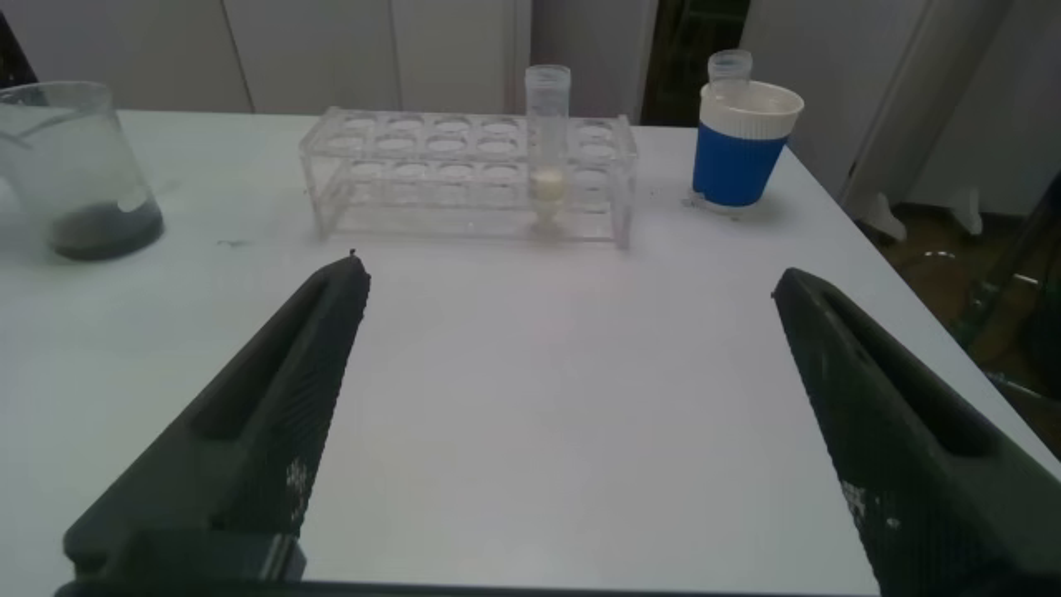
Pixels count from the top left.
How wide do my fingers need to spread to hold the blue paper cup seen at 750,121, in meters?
About 0.061 meters, judging by the image.

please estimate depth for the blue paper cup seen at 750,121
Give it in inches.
15.6 inches or so.

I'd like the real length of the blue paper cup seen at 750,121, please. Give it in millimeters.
I'd guess 99 millimeters.

